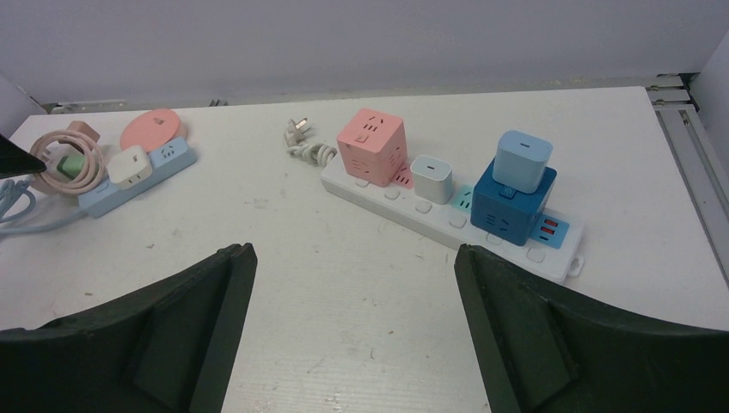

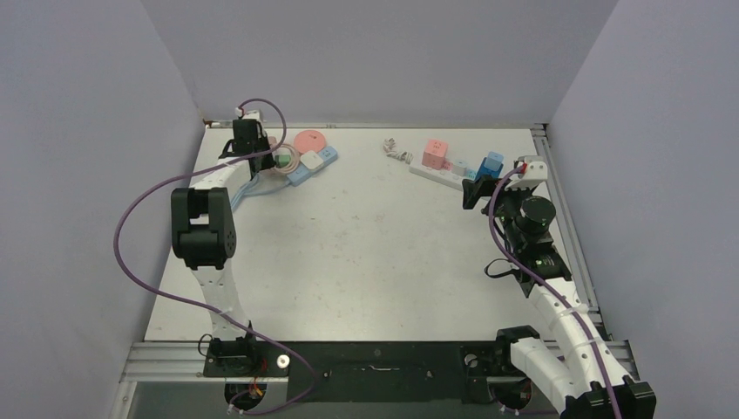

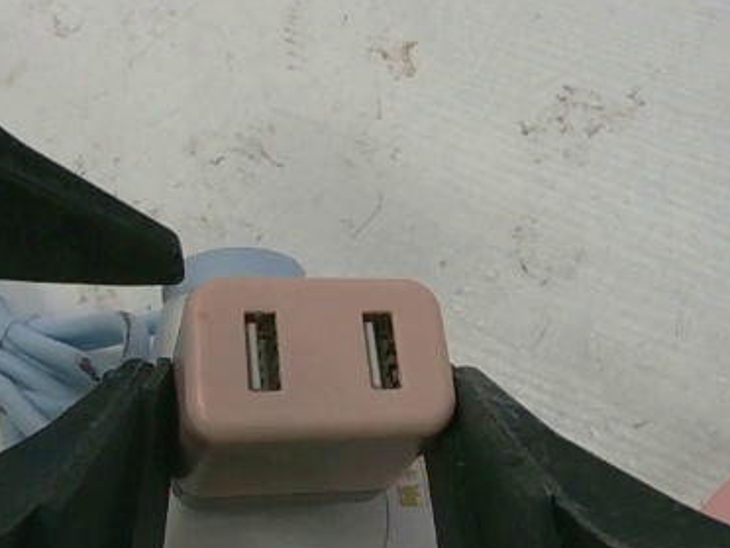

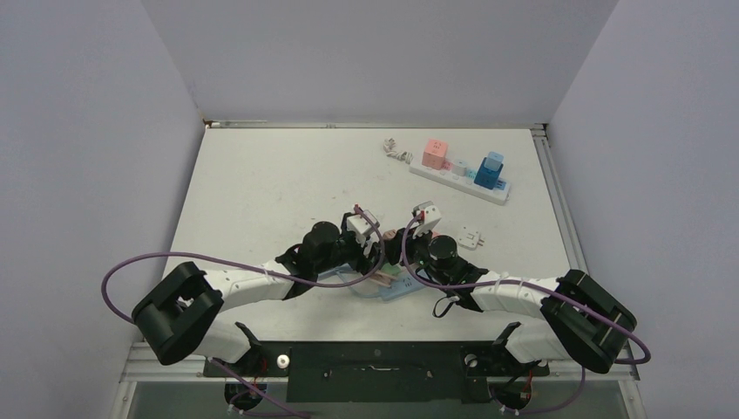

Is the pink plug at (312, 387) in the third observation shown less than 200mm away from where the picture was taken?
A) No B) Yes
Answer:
B)
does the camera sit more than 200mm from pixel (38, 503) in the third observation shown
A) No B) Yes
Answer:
A)
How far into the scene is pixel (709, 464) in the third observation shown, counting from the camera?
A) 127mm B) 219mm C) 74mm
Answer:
B)
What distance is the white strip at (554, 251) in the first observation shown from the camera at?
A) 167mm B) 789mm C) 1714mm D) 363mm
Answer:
D)
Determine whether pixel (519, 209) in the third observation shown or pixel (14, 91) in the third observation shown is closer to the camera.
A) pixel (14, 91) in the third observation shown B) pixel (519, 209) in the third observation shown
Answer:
B)
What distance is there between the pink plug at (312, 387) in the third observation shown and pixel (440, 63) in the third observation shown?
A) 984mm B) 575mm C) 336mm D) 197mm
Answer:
D)
